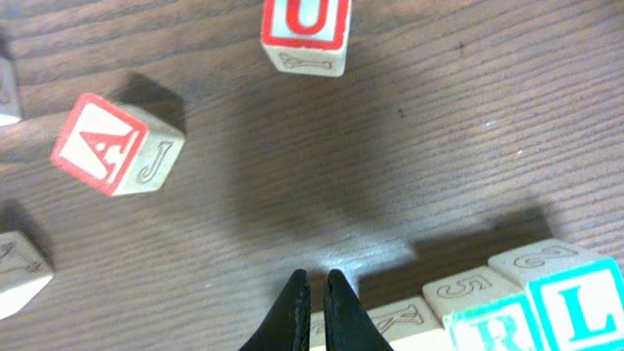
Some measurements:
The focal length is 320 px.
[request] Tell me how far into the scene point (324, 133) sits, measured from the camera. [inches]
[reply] 5.5 in
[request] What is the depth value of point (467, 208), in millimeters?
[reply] 137 mm
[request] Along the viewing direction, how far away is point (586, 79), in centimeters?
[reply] 13.2 cm
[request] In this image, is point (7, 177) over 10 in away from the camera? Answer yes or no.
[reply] No
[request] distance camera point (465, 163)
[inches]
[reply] 5.4 in
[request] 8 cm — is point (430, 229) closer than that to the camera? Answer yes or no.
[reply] No
